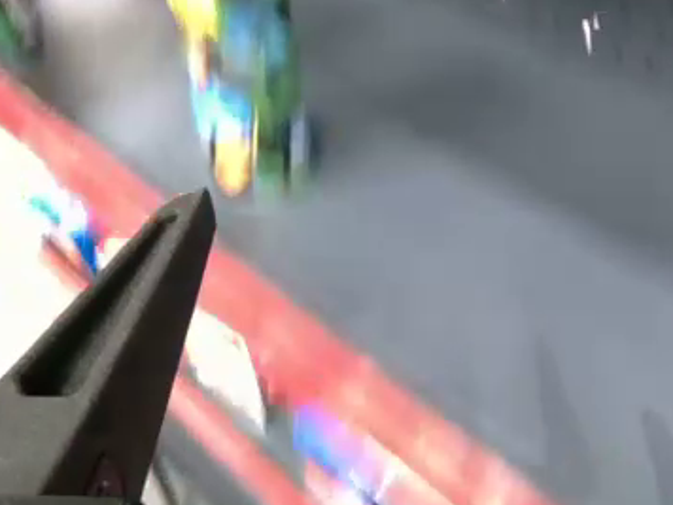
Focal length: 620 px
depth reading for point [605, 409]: 27.6 centimeters
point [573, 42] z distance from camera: 43.6 centimeters
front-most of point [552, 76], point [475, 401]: Point [475, 401]
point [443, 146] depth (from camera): 39.4 centimeters
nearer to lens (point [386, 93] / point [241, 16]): Point [241, 16]
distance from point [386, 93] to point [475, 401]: 23.6 centimeters
